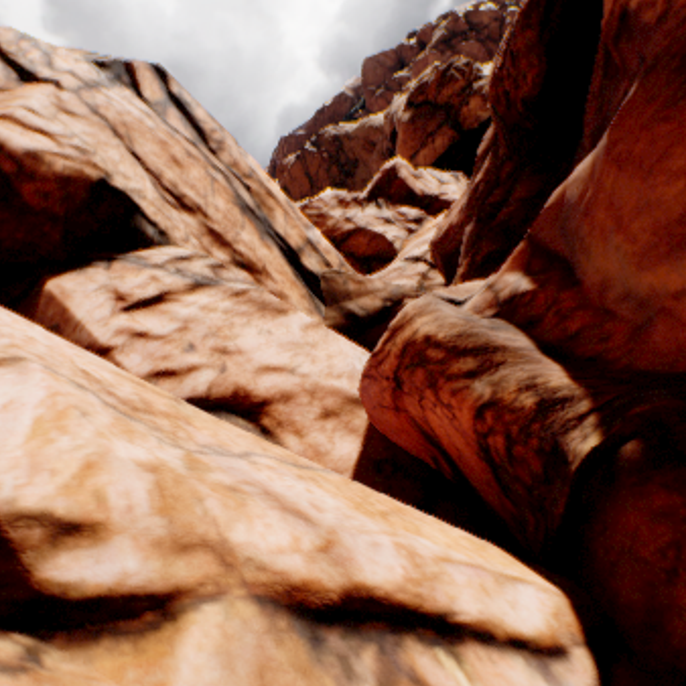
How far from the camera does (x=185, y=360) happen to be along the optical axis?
11.4 meters

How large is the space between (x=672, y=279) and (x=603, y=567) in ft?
8.67

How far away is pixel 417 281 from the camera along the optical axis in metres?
27.3

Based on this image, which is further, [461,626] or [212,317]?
[212,317]

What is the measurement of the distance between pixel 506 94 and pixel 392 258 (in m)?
20.2

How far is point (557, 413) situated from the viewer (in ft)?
20.9

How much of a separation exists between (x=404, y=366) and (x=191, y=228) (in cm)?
1110

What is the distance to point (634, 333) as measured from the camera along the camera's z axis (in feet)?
22.4

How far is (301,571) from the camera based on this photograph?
14.4 ft

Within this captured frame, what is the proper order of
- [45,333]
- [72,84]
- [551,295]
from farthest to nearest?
[72,84], [551,295], [45,333]

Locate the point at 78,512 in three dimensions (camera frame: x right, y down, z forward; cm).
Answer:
(-186, 119, 428)

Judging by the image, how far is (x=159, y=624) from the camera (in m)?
3.69

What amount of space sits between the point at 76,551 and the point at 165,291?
386 inches

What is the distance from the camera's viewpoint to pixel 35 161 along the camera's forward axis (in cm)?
1382

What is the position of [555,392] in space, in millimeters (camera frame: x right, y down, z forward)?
(2076, 537, 6660)

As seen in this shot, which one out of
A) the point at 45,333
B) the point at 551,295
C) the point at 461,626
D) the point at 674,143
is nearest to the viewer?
the point at 461,626

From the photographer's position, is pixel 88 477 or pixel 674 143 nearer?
pixel 88 477

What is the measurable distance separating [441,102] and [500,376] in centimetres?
7318

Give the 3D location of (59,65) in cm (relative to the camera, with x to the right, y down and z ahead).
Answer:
(-796, -759, 1874)

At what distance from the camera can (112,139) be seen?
661 inches

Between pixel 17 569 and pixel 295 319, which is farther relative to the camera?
pixel 295 319

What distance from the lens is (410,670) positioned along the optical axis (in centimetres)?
394

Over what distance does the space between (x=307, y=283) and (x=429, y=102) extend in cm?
5979
